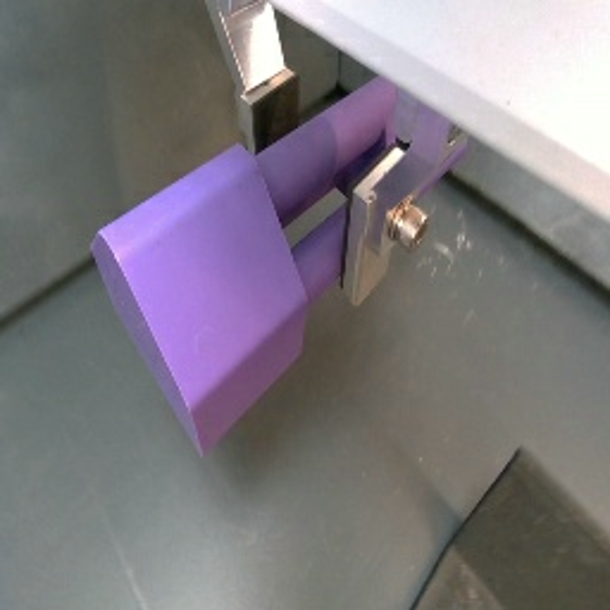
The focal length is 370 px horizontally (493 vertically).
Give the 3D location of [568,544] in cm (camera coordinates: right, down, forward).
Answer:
(9.4, 6.3, 12.9)

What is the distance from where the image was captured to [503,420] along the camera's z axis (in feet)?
0.596

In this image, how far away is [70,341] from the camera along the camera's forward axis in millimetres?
197

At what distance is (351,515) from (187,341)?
0.109 m

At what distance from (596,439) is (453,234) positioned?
0.111 m

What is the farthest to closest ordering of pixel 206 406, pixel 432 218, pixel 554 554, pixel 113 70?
1. pixel 432 218
2. pixel 113 70
3. pixel 554 554
4. pixel 206 406

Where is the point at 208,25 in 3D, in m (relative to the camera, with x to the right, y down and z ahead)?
(-0.057, -0.134, 0.236)

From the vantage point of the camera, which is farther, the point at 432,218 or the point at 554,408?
the point at 432,218

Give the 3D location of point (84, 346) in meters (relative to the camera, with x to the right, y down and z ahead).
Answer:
(-0.113, 0.017, 0.195)

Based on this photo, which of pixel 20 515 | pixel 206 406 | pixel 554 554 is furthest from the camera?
pixel 20 515

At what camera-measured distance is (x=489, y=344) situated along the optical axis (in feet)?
0.660

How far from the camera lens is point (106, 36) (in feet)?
0.680

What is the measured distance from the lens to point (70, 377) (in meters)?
0.187

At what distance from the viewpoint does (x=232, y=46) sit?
4.71 inches

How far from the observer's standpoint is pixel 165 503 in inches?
6.37

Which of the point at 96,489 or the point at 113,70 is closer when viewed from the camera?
the point at 96,489

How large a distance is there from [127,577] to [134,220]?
121 millimetres

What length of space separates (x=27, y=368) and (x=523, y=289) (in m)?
0.276

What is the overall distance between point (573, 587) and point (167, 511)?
0.156 m

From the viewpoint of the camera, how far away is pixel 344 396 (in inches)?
7.32

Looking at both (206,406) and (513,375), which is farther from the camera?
(513,375)

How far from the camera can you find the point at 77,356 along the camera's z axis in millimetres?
193

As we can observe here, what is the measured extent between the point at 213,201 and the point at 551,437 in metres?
0.181
